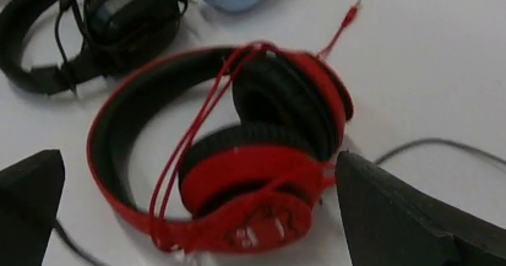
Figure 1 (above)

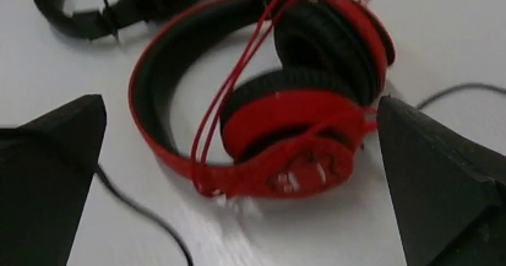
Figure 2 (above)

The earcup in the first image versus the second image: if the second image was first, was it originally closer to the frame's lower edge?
no
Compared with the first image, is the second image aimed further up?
no
